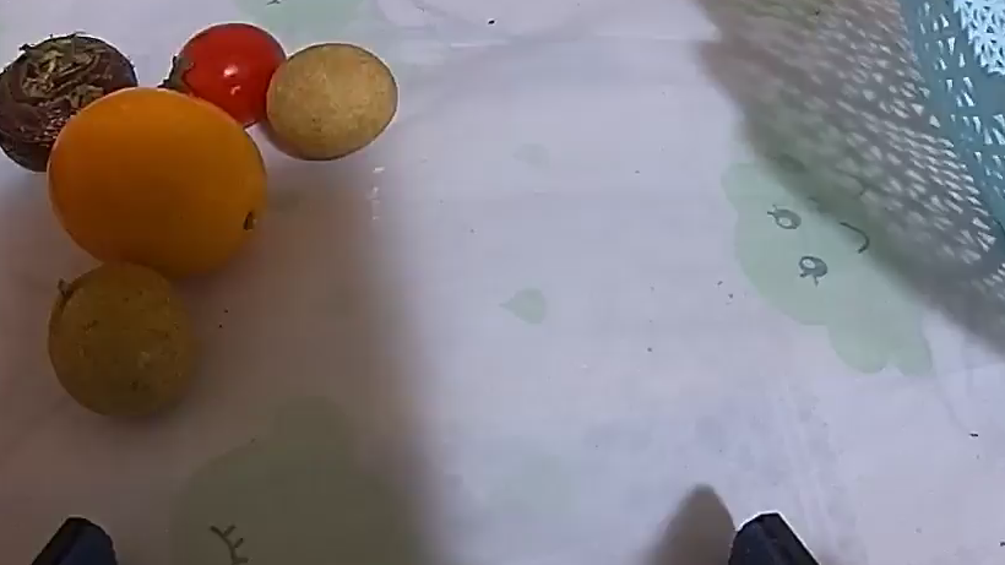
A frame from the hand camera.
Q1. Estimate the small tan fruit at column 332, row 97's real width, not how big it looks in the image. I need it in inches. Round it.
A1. ~1 in

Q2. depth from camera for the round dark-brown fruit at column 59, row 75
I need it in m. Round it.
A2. ~0.16 m

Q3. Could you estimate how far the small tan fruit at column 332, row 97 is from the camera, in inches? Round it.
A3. ~6 in

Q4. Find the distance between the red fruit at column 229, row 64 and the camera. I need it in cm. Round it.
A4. ~16 cm

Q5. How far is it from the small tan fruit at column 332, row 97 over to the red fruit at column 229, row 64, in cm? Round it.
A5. ~3 cm

